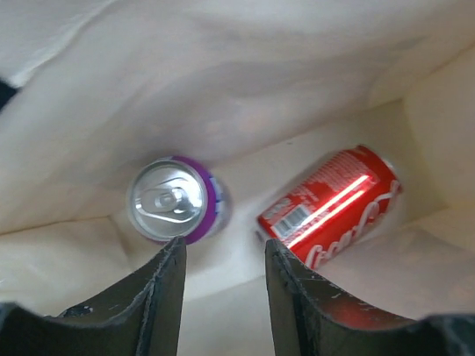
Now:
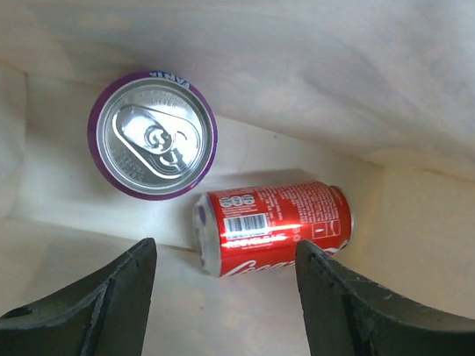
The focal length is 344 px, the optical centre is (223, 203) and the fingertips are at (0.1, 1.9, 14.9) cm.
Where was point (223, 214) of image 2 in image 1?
[269, 224]
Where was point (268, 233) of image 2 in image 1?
[314, 218]
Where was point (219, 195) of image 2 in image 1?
[262, 213]
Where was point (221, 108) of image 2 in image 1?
[228, 153]
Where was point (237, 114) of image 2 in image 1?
[244, 149]
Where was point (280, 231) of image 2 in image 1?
[323, 210]
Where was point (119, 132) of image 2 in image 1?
[145, 211]
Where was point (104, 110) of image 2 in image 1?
[131, 205]
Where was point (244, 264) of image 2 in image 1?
[312, 252]
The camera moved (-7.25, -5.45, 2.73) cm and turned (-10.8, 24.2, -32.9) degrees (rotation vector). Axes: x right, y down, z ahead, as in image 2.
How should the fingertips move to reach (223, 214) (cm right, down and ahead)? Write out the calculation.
Match in image 1: (269, 224)
Lens distortion: small
Corrected for the turn = (269, 224) rotated by (10.8, -24.2, 32.9) degrees = (127, 141)
Disparity in x = 127 - 223 = -96 px
Pixels from centre = 127 - 223 = -96 px
Depth = (focal length · move right - pixels from centre · move ahead) / disparity = (344 · (-7.25) - (-96) · 2.73) / (-96) = (-2494 - (-262.08)) / (-96) = -2231.92 / (-96) = 23.2 cm
Right of the camera = (x - centre x) · depth / focal length = (223 - 223) · 23.2 / 344 = 0.0 cm
Down from the camera = (y - centre y) · depth / focal length = (214 - 203) · 23.2 / 344 = 0.7 cm
From the fingertips = (right, down, depth) - fingertips = (0.0, 0.7, 23.2) - (0.1, 1.9, 14.9) = (-0.1, -1.2, 8.3) cm
Between the fingers? no
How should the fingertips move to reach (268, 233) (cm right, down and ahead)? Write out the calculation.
Match in image 1: (314, 218)
Lens distortion: small
Corrected for the turn = (314, 218) rotated by (10.8, -24.2, 32.9) degrees = (170, 161)
Disparity in x = 170 - 268 = -98 px
Pixels from centre = 170 - 223 = -53 px
Depth = (focal length · move right - pixels from centre · move ahead) / disparity = (344 · (-7.25) - (-53) · 2.73) / (-98) = (-2494 - (-144.69)) / (-98) = -2349.31 / (-98) = 24.0 cm
Right of the camera = (x - centre x) · depth / focal length = (268 - 223) · 24.0 / 344 = 3.1 cm
Down from the camera = (y - centre y) · depth / focal length = (233 - 203) · 24.0 / 344 = 2.1 cm
From the fingertips = (right, down, depth) - fingertips = (3.1, 2.1, 24.0) - (0.1, 1.9, 14.9) = (3.0, 0.2, 9.1) cm
Between the fingers? no
